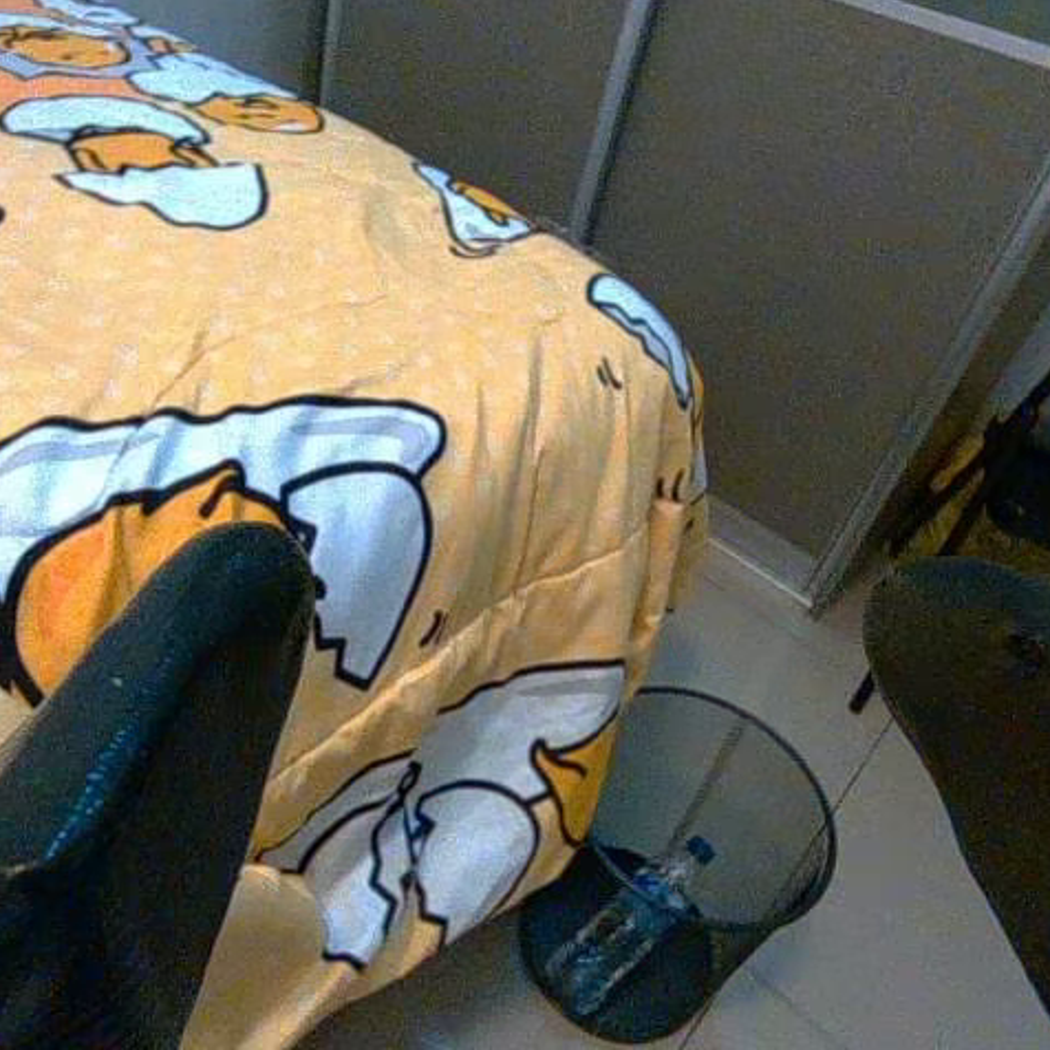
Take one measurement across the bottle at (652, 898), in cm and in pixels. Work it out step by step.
Actual size ≈ 20.5 cm
Edges: (558, 1000), (706, 841)
Apparent size = √((706 - 558)² + (1000 - 841)²) = 217 px
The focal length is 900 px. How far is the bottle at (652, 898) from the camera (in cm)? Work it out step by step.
Depth = focal length · actual size / apparent size = 900 · 20.5 / 217 = 85.0 cm
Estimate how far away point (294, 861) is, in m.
0.482
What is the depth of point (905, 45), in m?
1.087
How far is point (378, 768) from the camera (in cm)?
50.5
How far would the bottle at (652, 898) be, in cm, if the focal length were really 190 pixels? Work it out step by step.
Depth = focal length · actual size / apparent size = 190 · 20.5 / 217 = 17.9 cm
